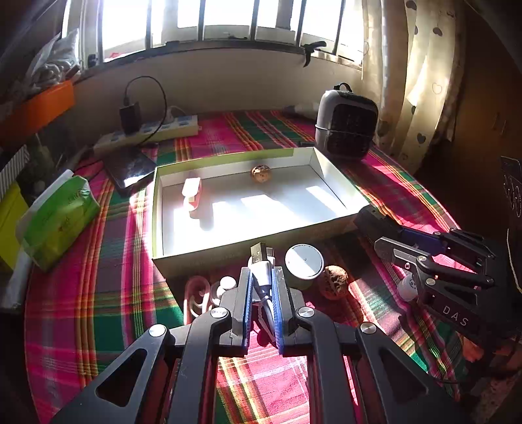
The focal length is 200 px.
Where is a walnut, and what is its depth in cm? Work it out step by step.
Pixel: (261, 173)
Edge pixels: (251, 173), (271, 173)
Apparent span = 271 - 251 = 20 px
True span: about 2.7 cm
Depth = focal length * true span / apparent span = 200 * 2.7 / 20 = 27.0 cm
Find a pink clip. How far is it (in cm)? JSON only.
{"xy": [192, 192], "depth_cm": 22.2}
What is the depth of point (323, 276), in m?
0.170
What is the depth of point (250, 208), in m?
0.246
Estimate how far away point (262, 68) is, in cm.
44.3
